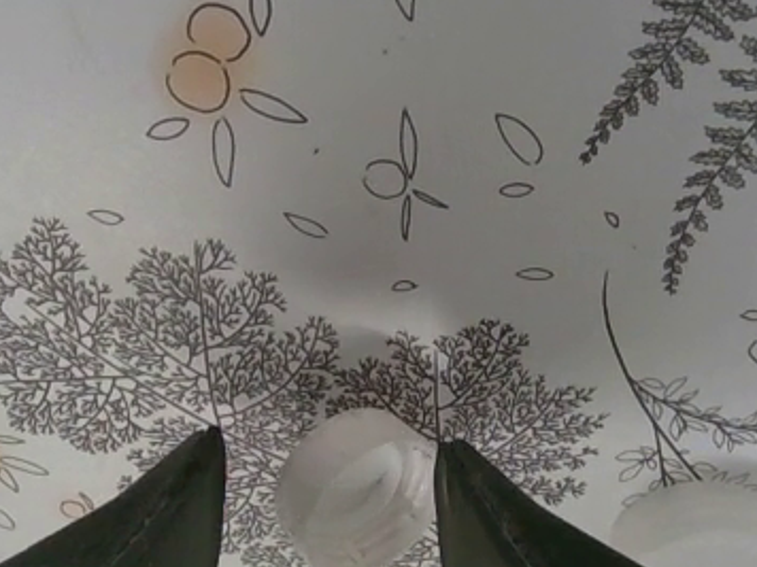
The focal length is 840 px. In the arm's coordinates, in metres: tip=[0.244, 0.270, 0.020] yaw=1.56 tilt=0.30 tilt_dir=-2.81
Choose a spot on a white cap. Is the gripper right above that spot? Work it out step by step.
White cap: pixel (356, 489)
Spot straight below the gripper: (328, 452)
Offset right in the image ≈ 0.006 m
Offset up in the image ≈ 0.001 m
Image right, in the arm's axes = (cos(yaw), sin(yaw)) = (cos(1.56), sin(1.56)) = (0.011, 1.000)
Image up, in the arm's axes = (-sin(yaw), cos(yaw)) = (-1.000, 0.011)
Move = offset right * image right + offset up * image up = 0.006 * (0.011, 1.000) + 0.001 * (-1.000, 0.011) = (-0.001, 0.006) m
Target = tip + move = (0.244, 0.270) + (-0.001, 0.006) = (0.243, 0.276) m
Distance to move = sqrt((-0.001)^2 + 0.006^2) = 0.006 m
Lined up (within 0.02 m)? 0.006 < 0.02, so yes
